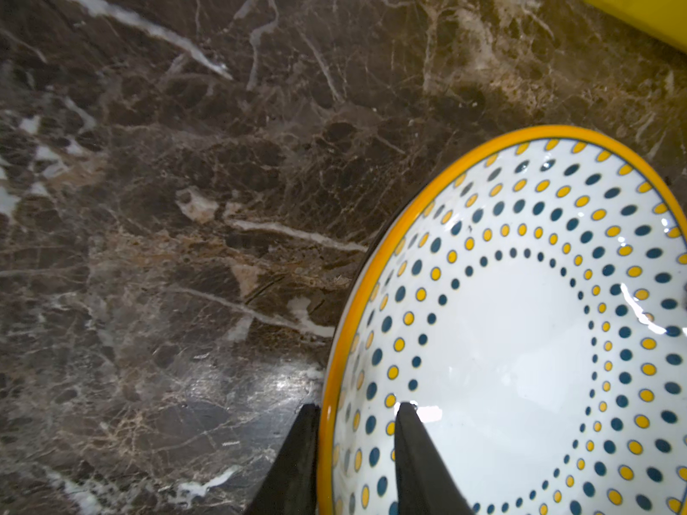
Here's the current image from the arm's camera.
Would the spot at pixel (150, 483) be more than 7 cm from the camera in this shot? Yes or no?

Yes

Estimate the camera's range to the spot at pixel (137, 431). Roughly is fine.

13 cm

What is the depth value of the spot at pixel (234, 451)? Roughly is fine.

14 cm

